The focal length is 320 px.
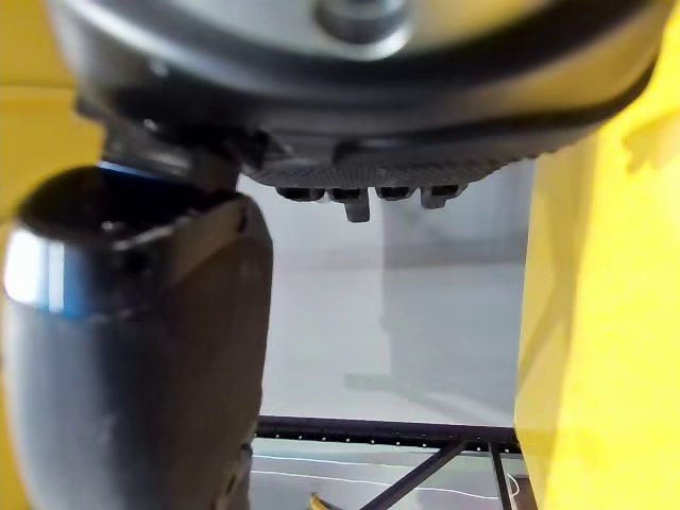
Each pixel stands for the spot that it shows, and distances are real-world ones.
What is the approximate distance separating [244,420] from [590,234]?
1.248 ft

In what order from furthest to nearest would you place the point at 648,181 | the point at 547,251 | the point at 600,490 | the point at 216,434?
the point at 547,251 > the point at 600,490 > the point at 648,181 > the point at 216,434

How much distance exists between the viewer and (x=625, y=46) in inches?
1.92

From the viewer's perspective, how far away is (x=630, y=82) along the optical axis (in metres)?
0.07

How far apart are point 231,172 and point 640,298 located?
1.035 ft

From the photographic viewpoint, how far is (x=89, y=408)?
39mm

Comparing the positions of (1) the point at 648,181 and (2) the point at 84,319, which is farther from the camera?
(1) the point at 648,181

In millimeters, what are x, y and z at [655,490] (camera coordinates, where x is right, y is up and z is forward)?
(220, -163, 224)

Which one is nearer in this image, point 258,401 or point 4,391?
point 4,391

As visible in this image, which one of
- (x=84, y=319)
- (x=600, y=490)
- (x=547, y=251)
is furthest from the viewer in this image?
(x=547, y=251)

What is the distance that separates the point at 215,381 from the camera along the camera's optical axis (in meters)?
0.06

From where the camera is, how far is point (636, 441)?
0.822ft

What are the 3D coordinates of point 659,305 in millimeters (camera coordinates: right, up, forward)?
(221, -31, 228)

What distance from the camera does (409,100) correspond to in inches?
1.91

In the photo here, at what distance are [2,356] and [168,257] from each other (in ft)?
0.08

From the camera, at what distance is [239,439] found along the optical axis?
0.07m

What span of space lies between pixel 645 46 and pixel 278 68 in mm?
73

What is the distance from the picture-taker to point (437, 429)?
72.1 cm

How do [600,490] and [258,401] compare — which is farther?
[600,490]

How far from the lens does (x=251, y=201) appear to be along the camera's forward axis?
0.202ft

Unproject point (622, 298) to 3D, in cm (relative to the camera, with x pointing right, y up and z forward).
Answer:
(23.3, -3.0, 27.4)

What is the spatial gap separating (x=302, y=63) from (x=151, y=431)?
56mm

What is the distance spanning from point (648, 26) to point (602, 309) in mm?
324
